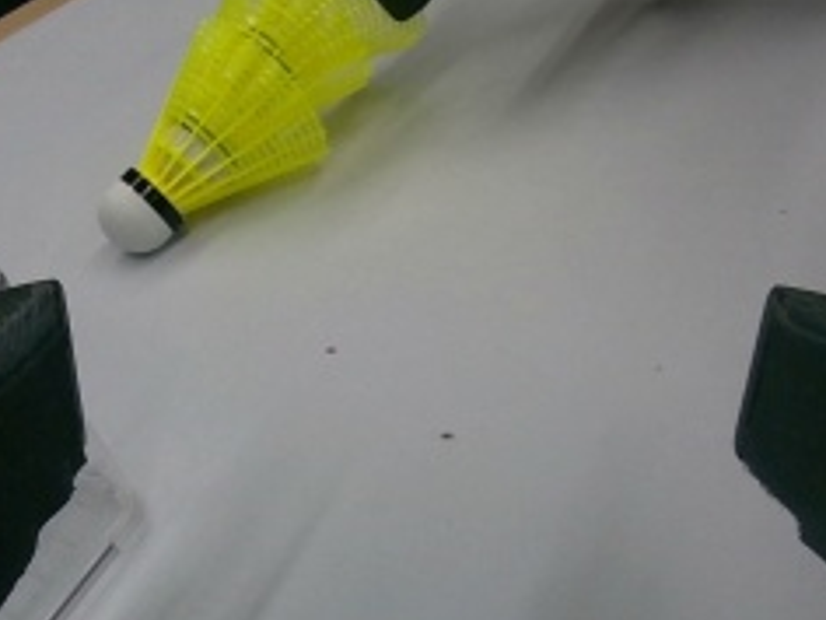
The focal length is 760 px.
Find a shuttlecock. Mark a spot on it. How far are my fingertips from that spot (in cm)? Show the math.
Where the fingertips would meet: pixel (424, 363), depth ≈ 11.2 cm
Shuttlecock: pixel (288, 47), depth ≈ 26.6 cm
Forward = object depth - fingertip depth = 26.6 - 11.2 = 15.4 cm
Right of the fingertips ≈ -3.4 cm
Down from the fingertips ≈ -10.8 cm
Distance = √(forward² + right² + down²) = √(15.4² + (-3.4)² + (-10.8)²) = 19.1 cm
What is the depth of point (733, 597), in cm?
15.6
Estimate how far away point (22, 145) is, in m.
0.360
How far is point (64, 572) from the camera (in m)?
0.188
